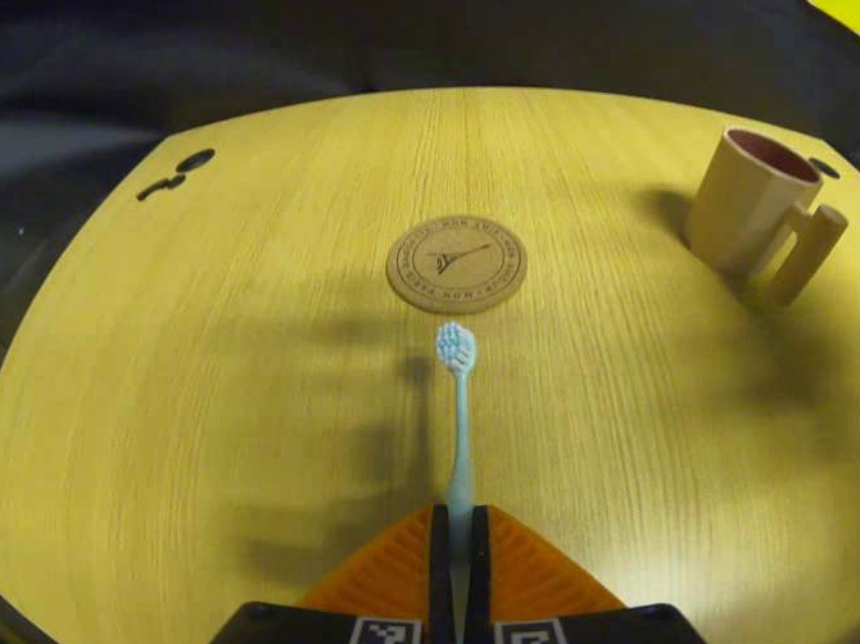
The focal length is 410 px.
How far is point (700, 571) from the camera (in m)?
0.140
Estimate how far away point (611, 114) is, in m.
0.400
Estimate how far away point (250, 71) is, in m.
0.354
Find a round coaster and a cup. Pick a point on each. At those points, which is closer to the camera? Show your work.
Round coaster: pixel (457, 262), depth ≈ 25.5 cm
Cup: pixel (759, 185), depth ≈ 18.9 cm
Depths: 18.9 < 25.5
Closer: cup
